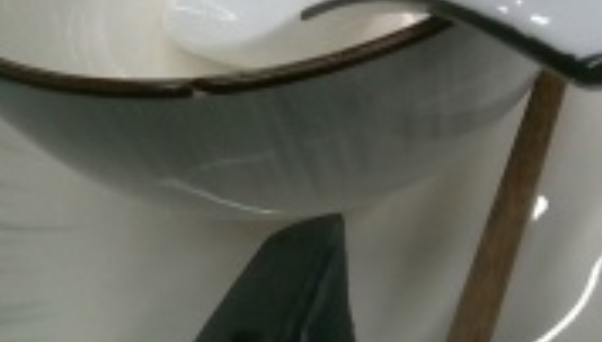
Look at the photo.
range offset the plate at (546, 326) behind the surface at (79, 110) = 3.4 centimeters
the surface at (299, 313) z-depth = 7.6 centimeters
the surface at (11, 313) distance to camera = 15.3 centimeters
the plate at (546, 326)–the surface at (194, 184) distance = 7.2 centimeters
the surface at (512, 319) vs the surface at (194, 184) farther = the surface at (512, 319)
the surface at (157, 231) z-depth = 16.3 centimeters
